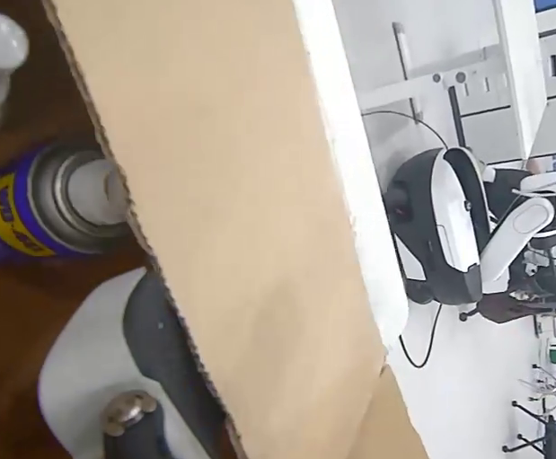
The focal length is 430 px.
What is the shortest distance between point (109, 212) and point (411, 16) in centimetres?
261.6

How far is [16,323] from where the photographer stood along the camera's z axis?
24.8 cm

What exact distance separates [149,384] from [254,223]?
0.232 ft

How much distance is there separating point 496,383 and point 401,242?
216.3cm

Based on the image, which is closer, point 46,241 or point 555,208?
point 46,241

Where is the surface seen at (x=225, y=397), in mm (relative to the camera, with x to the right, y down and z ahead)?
(-15, 49, 128)

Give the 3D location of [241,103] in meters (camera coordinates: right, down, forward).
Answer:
(-0.011, -0.040, 0.149)

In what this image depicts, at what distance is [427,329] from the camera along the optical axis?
2.208 metres

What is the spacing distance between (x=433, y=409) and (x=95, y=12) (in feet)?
8.434

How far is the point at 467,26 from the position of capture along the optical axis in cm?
316.7

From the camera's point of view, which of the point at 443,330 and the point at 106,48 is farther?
the point at 443,330

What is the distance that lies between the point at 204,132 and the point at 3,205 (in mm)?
99

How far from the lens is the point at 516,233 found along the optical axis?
1.675 m

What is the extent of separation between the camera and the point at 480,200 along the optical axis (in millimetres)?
1929

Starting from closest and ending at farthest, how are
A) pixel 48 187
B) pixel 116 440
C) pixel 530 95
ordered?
pixel 116 440
pixel 48 187
pixel 530 95

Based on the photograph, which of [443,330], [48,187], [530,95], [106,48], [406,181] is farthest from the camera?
[443,330]

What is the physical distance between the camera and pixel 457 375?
254.6 centimetres

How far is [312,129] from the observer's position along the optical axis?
182 mm

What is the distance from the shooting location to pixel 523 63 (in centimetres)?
136.0

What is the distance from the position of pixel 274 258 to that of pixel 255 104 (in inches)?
2.06

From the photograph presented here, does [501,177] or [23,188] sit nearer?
[23,188]

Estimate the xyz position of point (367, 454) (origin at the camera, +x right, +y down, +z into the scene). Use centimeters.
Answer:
(3.9, 10.4, 18.5)

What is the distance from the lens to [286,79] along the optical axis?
171mm
